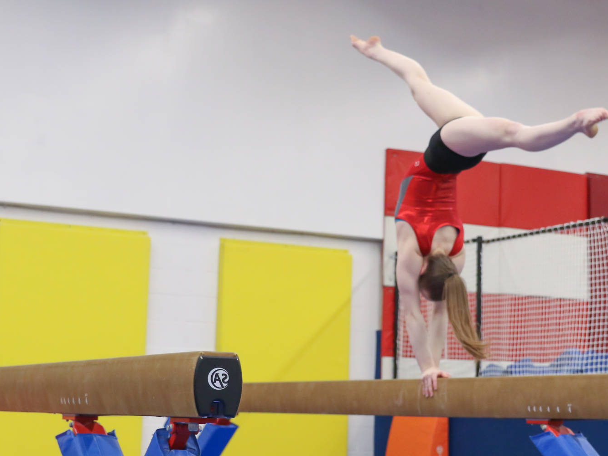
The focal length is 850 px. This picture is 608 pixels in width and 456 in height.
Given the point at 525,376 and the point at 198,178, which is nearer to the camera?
the point at 525,376

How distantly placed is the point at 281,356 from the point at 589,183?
3771mm

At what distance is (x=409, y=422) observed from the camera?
24.3ft

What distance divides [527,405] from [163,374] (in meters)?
1.61

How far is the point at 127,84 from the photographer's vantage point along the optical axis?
23.8ft

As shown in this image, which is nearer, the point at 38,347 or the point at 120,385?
the point at 120,385

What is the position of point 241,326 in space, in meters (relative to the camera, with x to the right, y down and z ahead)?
(-0.54, 0.85, 7.37)

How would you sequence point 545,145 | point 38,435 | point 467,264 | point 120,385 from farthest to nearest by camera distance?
point 467,264 > point 38,435 > point 545,145 > point 120,385

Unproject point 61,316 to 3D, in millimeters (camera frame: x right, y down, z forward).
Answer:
(-1941, 707, 6795)

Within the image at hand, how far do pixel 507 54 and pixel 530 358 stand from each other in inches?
128

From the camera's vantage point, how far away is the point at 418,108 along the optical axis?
8346 mm

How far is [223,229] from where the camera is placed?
7.53m

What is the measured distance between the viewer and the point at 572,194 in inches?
345

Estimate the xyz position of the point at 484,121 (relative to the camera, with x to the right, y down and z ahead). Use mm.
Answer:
(794, -467, 3765)

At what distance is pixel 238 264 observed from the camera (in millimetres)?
7402

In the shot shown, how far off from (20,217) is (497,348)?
4316mm

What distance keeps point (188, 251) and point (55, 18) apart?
7.33 ft

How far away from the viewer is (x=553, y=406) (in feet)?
10.2

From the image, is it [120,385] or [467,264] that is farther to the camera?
[467,264]

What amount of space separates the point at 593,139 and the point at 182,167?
4427mm

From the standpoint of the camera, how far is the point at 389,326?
7912mm

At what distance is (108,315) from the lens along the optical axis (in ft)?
22.8

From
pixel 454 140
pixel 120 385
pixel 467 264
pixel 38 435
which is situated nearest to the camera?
pixel 120 385
